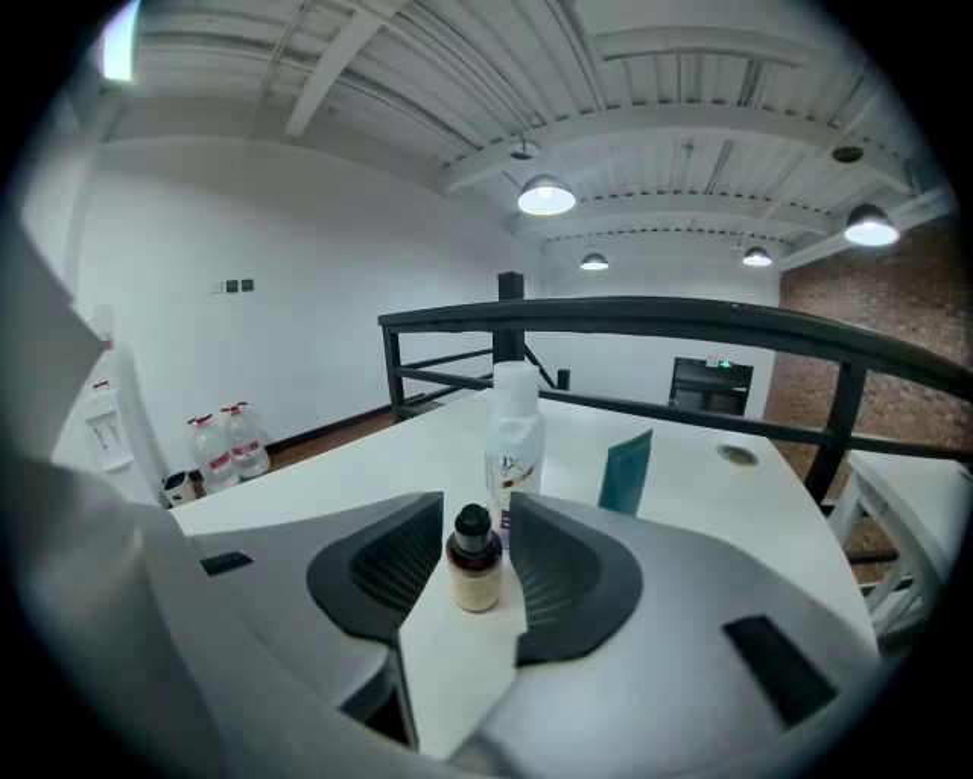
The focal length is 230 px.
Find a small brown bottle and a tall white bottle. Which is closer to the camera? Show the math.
Small brown bottle: pixel (475, 550), depth ≈ 10.8 cm
Tall white bottle: pixel (514, 431), depth ≈ 13.0 cm
Depths: 10.8 < 13.0
Answer: small brown bottle
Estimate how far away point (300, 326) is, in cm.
163.0
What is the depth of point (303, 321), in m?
1.647
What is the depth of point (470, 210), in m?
2.988
